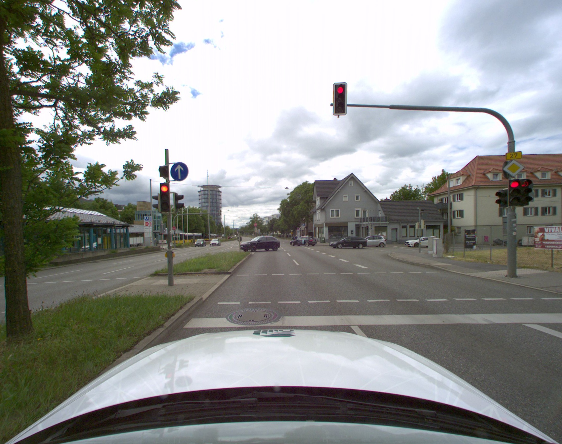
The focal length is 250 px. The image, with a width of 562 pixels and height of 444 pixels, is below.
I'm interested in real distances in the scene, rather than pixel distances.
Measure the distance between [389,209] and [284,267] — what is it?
3535 cm

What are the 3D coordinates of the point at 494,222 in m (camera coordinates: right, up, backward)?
(33.75, -0.23, -41.05)

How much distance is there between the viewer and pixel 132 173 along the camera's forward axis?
12.2 ft

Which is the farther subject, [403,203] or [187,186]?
[403,203]

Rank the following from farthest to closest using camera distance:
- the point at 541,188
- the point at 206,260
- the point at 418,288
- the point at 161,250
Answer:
the point at 541,188, the point at 161,250, the point at 206,260, the point at 418,288

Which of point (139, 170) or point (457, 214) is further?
point (457, 214)

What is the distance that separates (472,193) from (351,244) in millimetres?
25954

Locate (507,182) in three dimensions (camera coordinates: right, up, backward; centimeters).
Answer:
(3537, 596, -4099)

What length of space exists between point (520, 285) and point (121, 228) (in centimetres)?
3159

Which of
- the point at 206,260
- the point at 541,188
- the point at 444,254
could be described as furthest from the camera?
the point at 541,188

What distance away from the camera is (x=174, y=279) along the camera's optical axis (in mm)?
7919

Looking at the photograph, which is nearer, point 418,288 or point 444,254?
point 418,288

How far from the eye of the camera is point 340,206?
44.3 meters

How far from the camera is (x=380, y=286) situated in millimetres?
7413

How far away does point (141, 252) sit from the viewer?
2820 cm

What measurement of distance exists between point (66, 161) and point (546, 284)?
1153 centimetres

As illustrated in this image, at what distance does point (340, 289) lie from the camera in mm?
6989

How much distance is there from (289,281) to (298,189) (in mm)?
56416

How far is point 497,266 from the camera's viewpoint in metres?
10.6

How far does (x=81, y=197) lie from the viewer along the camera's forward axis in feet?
11.2

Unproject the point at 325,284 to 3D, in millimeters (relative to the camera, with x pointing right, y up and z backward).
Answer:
(1368, -1931, -7657)

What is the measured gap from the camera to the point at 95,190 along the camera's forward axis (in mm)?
3557

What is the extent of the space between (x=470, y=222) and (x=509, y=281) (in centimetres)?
4154
